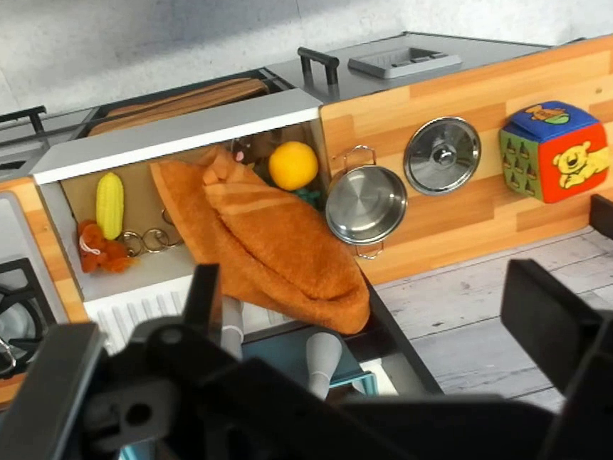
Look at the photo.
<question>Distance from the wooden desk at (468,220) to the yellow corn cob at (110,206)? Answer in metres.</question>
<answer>Around 0.435 m.</answer>
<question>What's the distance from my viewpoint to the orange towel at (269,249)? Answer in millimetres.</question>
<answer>Around 573 mm.</answer>
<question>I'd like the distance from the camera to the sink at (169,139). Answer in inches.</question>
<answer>Around 22.7 in.</answer>
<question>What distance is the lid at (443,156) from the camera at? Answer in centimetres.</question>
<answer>Around 61.5 cm.</answer>
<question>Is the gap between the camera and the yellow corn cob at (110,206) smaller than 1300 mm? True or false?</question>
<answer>True.</answer>
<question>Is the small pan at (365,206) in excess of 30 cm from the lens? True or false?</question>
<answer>True.</answer>
